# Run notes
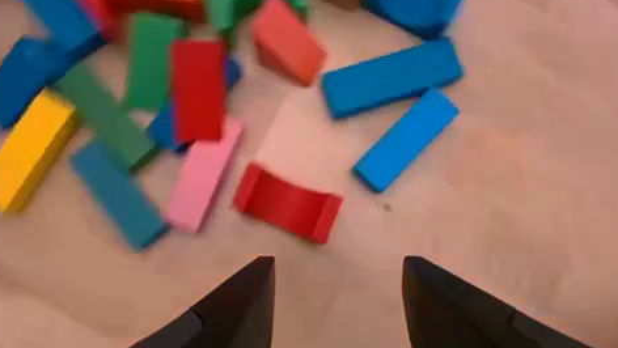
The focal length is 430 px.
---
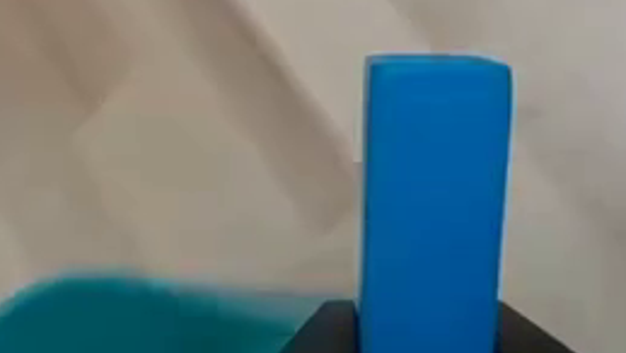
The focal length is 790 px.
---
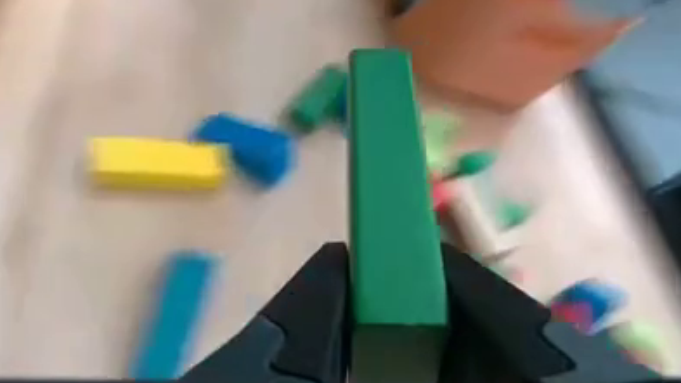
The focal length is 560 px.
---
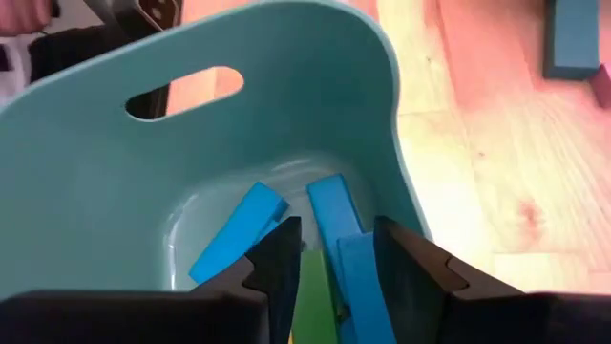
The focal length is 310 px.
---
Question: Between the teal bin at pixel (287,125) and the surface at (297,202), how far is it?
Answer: It comes to 5.7 centimetres.

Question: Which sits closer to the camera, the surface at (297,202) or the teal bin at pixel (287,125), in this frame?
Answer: The teal bin at pixel (287,125) is nearer the lens.

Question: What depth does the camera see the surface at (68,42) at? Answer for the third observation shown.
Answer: Estimated at 36.7 centimetres.

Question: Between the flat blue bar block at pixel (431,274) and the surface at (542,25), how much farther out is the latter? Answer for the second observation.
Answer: My estimate is 15.7 centimetres.

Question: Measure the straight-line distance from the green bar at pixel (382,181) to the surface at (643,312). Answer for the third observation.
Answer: Around 42.8 centimetres.

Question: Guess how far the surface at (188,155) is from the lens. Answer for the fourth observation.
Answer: The surface at (188,155) sits about 19.0 centimetres away.

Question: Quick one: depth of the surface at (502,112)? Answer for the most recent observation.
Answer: Depth: 20.6 centimetres.

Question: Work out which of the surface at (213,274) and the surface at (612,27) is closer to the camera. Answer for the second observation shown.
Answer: The surface at (612,27) is nearer.

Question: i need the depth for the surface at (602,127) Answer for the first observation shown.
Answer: The surface at (602,127) sits about 29.8 centimetres away.

